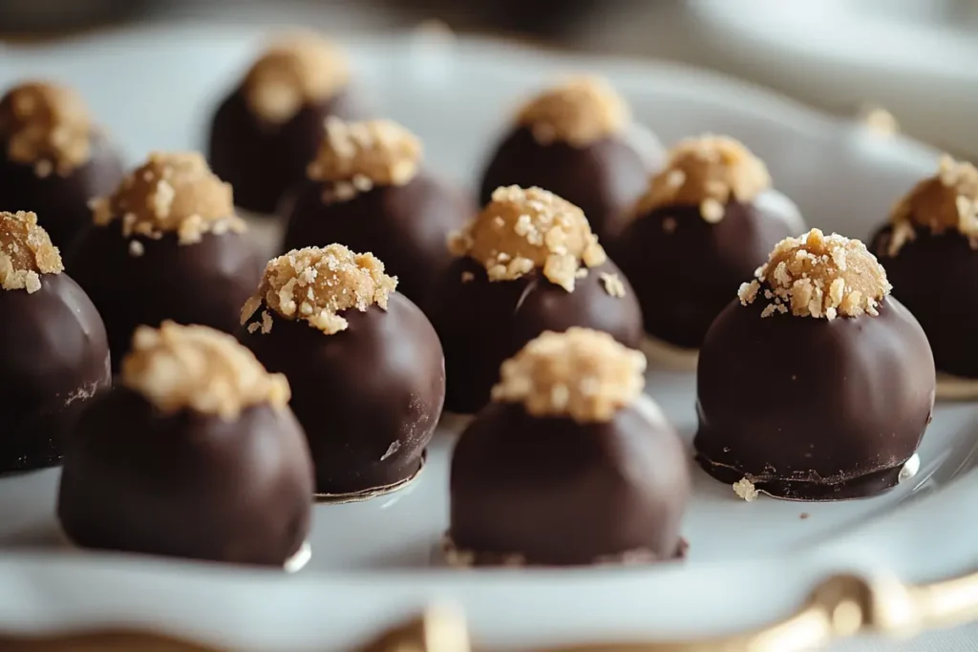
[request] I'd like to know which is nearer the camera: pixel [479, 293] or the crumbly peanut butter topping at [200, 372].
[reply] crumbly peanut butter topping at [200, 372]
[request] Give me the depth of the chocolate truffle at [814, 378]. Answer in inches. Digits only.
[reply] 10.1
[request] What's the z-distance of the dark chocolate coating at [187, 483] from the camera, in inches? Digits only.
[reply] 8.9
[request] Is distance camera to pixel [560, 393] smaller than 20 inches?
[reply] yes
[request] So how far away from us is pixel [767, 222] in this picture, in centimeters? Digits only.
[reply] 30.8
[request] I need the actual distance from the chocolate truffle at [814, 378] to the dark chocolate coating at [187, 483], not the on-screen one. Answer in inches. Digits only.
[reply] 3.3
